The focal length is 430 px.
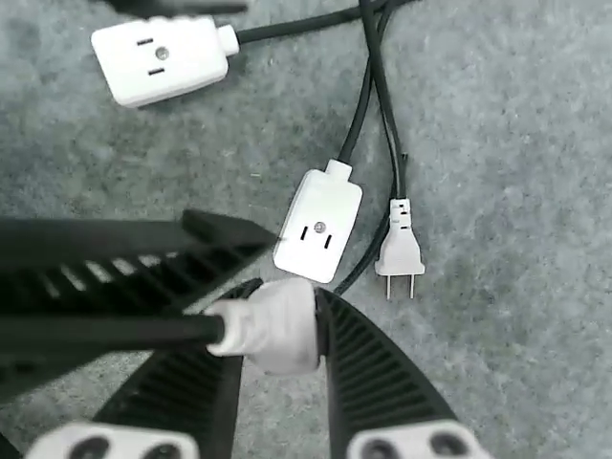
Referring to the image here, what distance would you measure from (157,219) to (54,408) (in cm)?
11.0

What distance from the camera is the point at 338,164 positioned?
0.667 ft

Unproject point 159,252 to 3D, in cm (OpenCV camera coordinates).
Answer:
(-2.6, 0.4, 7.1)

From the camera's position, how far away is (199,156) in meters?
0.206

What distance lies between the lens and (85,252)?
0.207 ft

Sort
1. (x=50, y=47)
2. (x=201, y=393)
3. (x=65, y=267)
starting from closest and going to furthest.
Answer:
1. (x=65, y=267)
2. (x=201, y=393)
3. (x=50, y=47)

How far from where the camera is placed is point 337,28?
0.207 metres

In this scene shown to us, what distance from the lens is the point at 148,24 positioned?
6.93 inches

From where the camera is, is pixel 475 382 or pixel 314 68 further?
pixel 475 382

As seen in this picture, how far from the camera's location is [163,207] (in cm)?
20.7

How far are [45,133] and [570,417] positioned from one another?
12.67 inches

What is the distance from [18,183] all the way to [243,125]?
0.105 metres

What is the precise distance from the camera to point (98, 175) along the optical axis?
0.660 feet

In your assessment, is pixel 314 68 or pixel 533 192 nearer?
pixel 314 68

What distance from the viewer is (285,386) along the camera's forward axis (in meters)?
0.230

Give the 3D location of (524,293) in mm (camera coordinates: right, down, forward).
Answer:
(117, 35, 241)

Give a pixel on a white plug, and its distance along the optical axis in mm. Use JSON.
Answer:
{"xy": [273, 338], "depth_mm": 96}

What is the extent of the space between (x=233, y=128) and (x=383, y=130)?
74 millimetres
